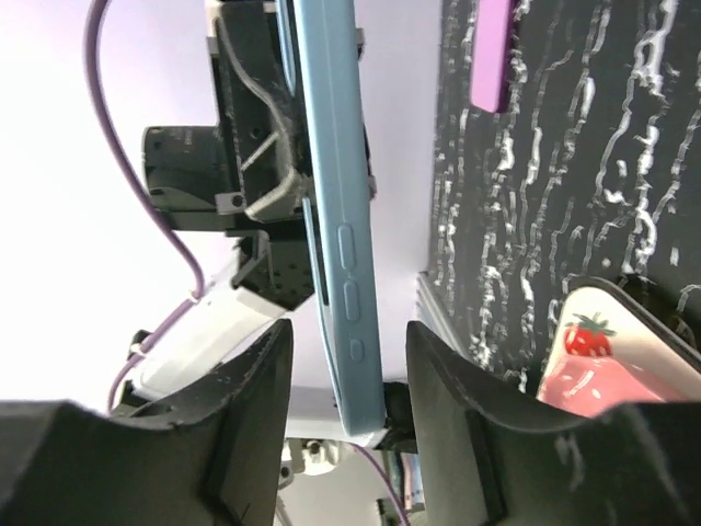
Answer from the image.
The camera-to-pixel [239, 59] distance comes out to 18 cm.
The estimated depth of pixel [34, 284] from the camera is 74 cm.
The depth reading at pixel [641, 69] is 26 cm.
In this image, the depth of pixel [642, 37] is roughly 26 cm.
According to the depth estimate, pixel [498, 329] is 51 cm from the camera.
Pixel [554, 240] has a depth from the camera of 37 cm.
